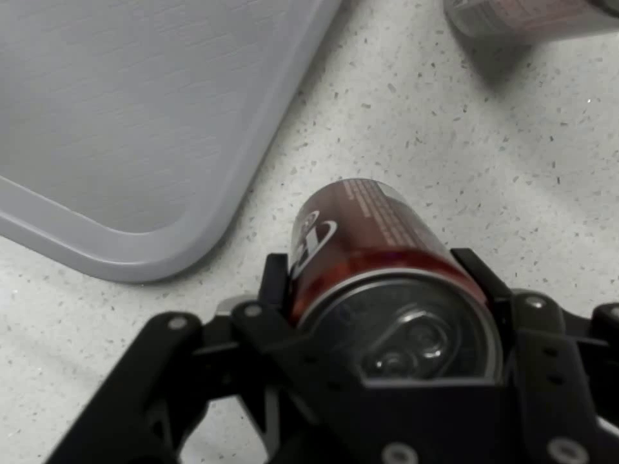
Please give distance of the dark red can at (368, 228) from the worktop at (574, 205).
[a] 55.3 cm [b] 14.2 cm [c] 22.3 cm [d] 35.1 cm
b

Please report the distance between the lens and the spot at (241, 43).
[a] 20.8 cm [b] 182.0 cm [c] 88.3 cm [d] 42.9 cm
a

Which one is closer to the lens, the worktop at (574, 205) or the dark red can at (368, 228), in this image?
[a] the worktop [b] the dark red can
b

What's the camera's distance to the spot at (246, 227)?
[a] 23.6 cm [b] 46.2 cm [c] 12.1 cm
a

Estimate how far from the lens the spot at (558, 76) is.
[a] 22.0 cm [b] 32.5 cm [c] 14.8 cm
a

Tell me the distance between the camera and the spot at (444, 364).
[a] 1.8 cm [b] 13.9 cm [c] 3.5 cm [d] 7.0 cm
b

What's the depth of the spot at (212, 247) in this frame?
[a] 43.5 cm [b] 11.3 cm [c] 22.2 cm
c

